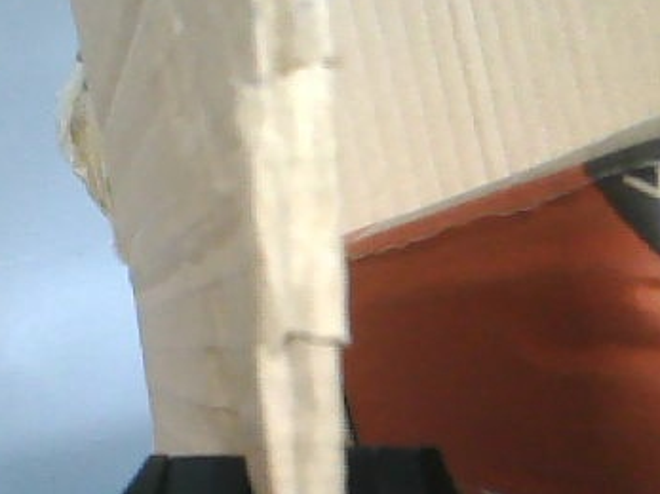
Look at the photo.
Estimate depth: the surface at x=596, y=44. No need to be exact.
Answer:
about 32 centimetres
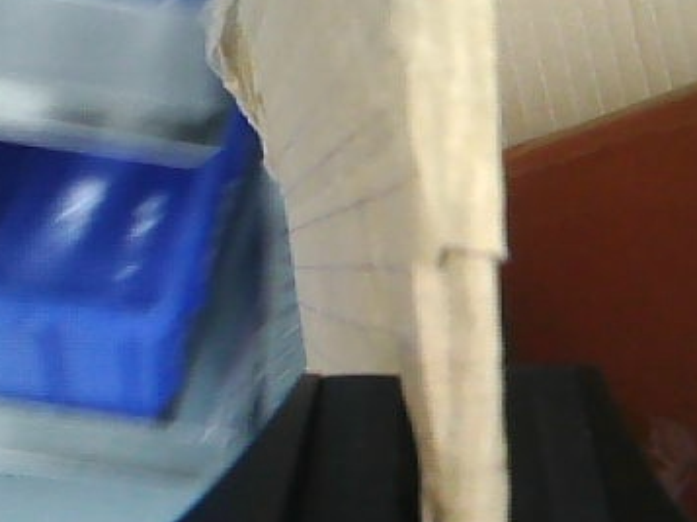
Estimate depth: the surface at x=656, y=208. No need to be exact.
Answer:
about 18 centimetres
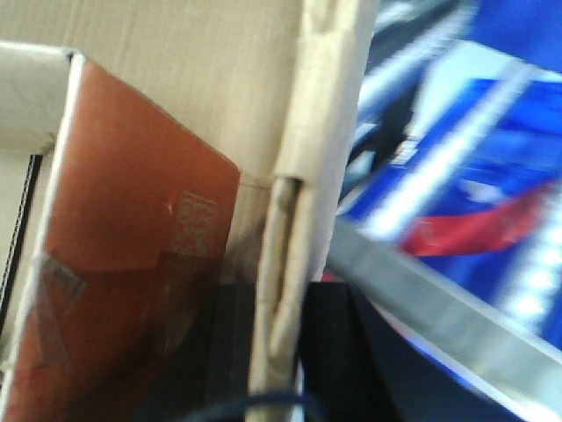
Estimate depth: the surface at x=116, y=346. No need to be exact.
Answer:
about 11 centimetres
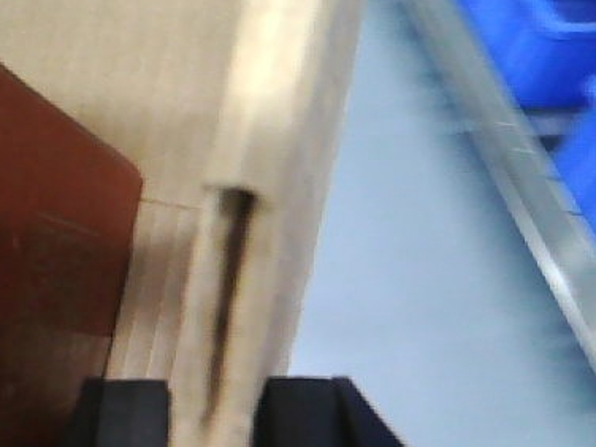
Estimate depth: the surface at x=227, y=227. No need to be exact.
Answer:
about 9 centimetres
